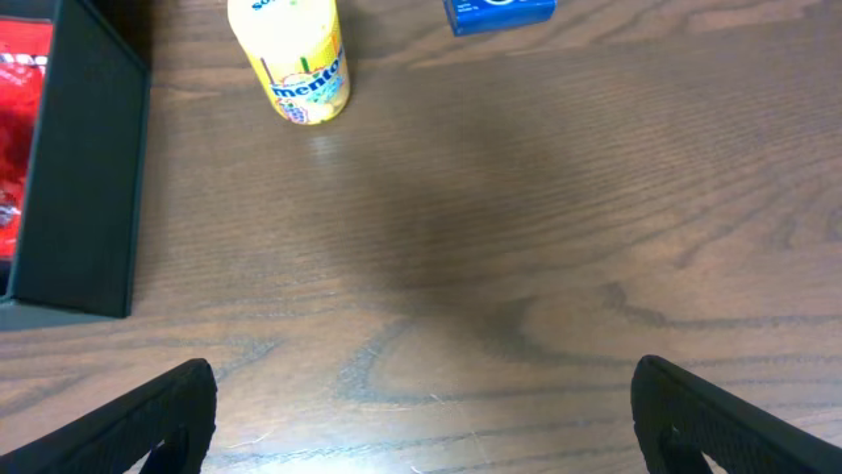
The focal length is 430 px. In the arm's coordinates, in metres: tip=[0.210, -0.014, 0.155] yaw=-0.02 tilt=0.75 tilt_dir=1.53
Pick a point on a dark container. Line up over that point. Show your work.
Dark container: pixel (69, 271)
Where the gripper would land: (411, 382)
Offset right in the picture ≈ -0.176 m
Offset up in the picture ≈ 0.051 m
Picture right, in the arm's axes = (cos(yaw), sin(yaw)) = (cos(-0.02), sin(-0.02)) = (1.000, -0.020)
Picture up, in the arm's axes = (-sin(yaw), cos(yaw)) = (0.020, 1.000)
Move = offset right × picture right + offset up × picture up = -0.176 × (1.000, -0.020) + 0.051 × (0.020, 1.000) = (-0.175, 0.055) m
Target = tip + move = (0.210, -0.014) + (-0.175, 0.055) = (0.035, 0.041) m
Distance to move = √((-0.175)² + 0.055²) = 0.183 m
Lined up to begin with (within 0.02 m)? 0.183 ≥ 0.02, so no
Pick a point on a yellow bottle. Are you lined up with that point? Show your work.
Yellow bottle: pixel (287, 33)
Where the gripper would land: (411, 382)
Offset right in the picture ≈ -0.066 m
Offset up in the picture ≈ 0.170 m
Picture right, in the arm's axes = (cos(yaw), sin(yaw)) = (cos(-0.02), sin(-0.02)) = (1.000, -0.020)
Picture up, in the arm's axes = (-sin(yaw), cos(yaw)) = (0.020, 1.000)
Move = offset right × picture right + offset up × picture up = -0.066 × (1.000, -0.020) + 0.170 × (0.020, 1.000) = (-0.063, 0.171) m
Target = tip + move = (0.210, -0.014) + (-0.063, 0.171) = (0.147, 0.157) m
Distance to move = √((-0.063)² + 0.171²) = 0.182 m
Lined up (within 0.02 m)? 0.182 ≥ 0.02, so no
